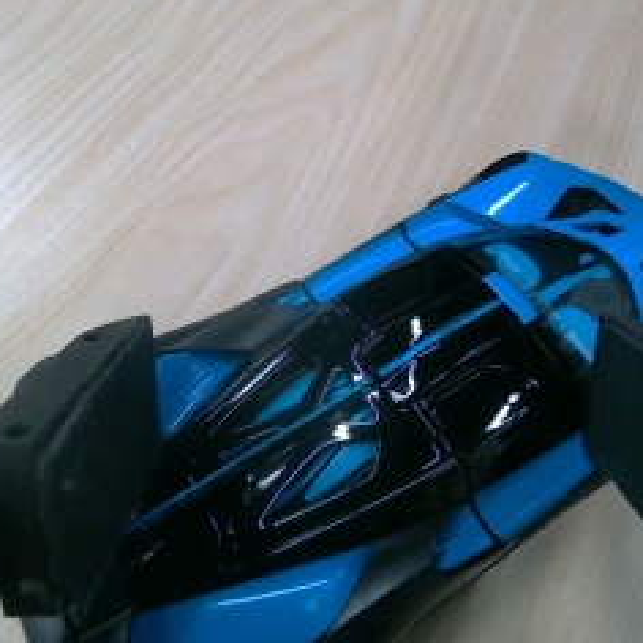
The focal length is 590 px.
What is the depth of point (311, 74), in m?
0.193
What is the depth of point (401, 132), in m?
0.178
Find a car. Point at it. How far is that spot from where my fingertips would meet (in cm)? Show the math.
Where the fingertips would meet: at (367, 355), depth ≈ 11.4 cm
Car: at (374, 401), depth ≈ 8.6 cm
Forward = object depth - fingertip depth = 8.6 - 11.4 = -2.8 cm
Right of the fingertips ≈ -0.1 cm
Down from the fingertips ≈ 0.5 cm
Straight-line distance = √(forward² + right² + down²) = √((-2.8)² + (-0.1)² + 0.5²) = 2.8 cm
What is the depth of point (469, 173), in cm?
16.9
